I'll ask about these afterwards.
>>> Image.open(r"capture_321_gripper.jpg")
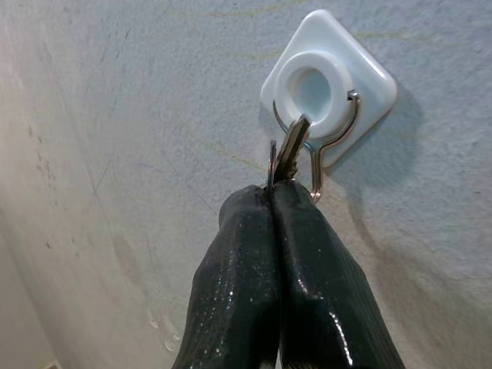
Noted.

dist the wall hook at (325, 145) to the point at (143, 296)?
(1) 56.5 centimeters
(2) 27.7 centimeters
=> 2
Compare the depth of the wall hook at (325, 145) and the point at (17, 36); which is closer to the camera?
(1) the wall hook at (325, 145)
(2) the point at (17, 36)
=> 1
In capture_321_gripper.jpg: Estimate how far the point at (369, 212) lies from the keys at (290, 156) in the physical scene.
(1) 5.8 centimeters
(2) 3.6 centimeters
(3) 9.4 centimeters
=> 2
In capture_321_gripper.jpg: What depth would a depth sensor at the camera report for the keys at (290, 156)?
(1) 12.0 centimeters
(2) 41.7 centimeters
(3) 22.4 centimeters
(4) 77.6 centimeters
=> 1
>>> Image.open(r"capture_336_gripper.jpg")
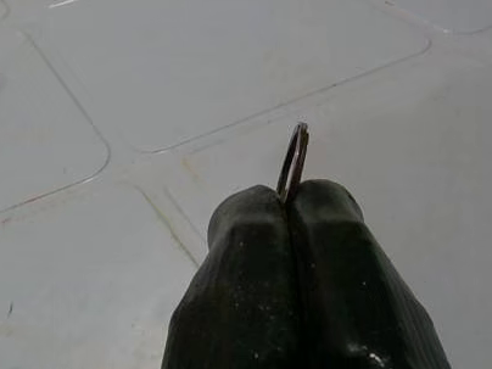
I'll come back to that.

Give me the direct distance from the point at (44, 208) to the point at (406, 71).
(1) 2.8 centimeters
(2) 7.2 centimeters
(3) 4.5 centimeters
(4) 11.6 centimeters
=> 4
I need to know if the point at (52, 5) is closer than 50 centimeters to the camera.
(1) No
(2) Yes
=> 2
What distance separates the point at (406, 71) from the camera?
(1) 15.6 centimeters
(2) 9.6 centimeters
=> 1
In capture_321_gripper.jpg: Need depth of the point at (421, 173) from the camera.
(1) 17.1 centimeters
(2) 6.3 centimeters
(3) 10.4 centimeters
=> 3
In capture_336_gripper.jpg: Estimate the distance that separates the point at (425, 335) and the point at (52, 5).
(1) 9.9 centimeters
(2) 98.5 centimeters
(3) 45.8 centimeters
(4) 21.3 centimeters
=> 4
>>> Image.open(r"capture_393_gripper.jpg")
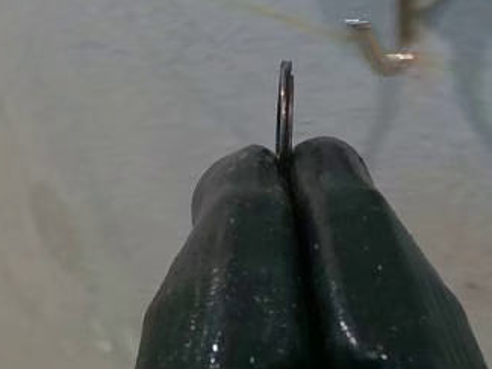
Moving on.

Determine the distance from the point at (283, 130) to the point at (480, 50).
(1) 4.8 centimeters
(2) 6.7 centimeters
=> 1
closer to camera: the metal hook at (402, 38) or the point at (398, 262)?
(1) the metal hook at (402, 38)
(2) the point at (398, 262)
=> 2
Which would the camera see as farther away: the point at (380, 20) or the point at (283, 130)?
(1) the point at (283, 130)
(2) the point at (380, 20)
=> 2
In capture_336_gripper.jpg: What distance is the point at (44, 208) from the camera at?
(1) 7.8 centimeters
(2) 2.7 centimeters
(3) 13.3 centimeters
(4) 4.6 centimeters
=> 3
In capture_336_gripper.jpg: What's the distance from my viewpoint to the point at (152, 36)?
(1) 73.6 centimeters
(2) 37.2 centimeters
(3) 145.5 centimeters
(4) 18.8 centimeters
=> 4
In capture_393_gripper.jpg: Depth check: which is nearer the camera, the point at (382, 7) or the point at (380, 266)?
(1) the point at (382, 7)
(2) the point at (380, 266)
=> 2
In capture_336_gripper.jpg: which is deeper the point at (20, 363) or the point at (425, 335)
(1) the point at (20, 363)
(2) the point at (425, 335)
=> 1
